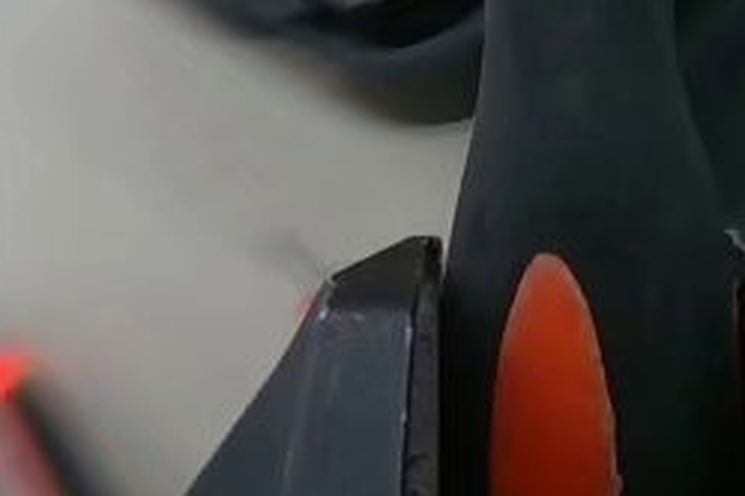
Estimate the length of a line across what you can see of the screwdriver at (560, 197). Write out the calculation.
Physical size ~ 1.8 cm
Edges: (460, 200), (717, 193)
Size in pixels = sqrt((717 - 460)**2 + (200 - 193)**2) = 257 px
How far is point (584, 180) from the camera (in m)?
0.081
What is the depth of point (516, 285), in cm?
7.9
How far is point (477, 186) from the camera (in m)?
0.086
